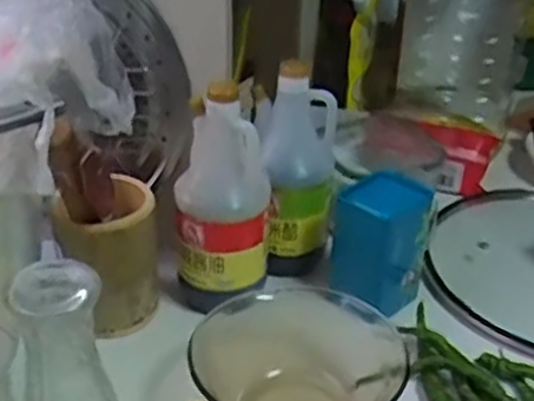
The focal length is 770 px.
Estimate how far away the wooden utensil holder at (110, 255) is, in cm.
68.4
